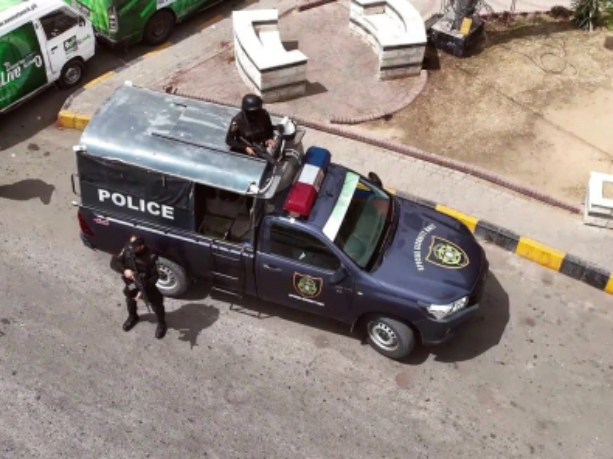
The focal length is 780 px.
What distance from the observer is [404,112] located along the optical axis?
1287 centimetres

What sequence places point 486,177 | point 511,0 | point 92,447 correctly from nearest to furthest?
point 92,447 < point 486,177 < point 511,0

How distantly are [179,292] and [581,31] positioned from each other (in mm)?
9146

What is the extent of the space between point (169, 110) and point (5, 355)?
362 centimetres

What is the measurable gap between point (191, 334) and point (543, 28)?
29.8 feet

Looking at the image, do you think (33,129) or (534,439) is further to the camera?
(33,129)

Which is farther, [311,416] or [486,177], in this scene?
[486,177]

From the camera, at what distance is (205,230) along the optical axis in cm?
945

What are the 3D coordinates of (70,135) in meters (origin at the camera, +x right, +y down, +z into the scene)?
(-3.86, -1.54, 12.54)

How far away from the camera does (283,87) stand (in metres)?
12.9

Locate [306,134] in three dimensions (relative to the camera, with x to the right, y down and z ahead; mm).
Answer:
(-8, -1500, 12364)

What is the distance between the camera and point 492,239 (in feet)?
36.0

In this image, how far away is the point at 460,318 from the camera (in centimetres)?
906

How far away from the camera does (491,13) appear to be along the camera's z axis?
1493 centimetres

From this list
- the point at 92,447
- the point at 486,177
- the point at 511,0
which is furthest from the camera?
the point at 511,0

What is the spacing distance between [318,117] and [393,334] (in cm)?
469

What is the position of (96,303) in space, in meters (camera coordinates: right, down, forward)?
(-2.70, 0.95, 9.88)

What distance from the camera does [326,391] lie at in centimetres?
913

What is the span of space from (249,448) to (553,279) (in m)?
4.71

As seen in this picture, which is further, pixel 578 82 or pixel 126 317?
pixel 578 82

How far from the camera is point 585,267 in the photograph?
10.5 metres

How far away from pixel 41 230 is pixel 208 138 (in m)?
3.17

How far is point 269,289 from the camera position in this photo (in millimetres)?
9454
